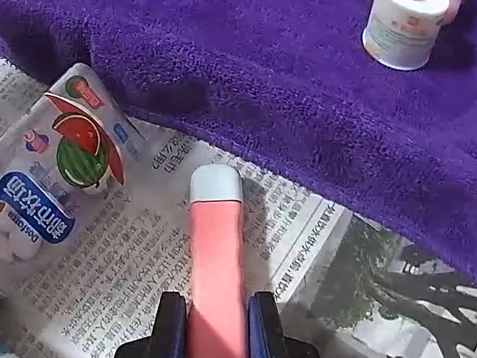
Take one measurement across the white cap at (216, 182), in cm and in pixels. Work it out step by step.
Real size ≈ 1.6 cm
Endpoints: (190, 183), (241, 182)
Apparent size = √((241 − 190)² + (183 − 182)²) = 51 px
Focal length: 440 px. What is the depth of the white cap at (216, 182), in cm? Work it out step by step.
Depth = focal length × real size ÷ apparent size = 440 × 1.6 ÷ 51 = 13.8 cm
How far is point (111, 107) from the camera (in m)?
0.130
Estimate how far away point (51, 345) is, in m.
0.122
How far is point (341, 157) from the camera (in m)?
0.120
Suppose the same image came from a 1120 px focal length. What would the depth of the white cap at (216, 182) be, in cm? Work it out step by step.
Depth = focal length × real size ÷ apparent size = 1120 × 1.6 ÷ 51 = 35.1 cm
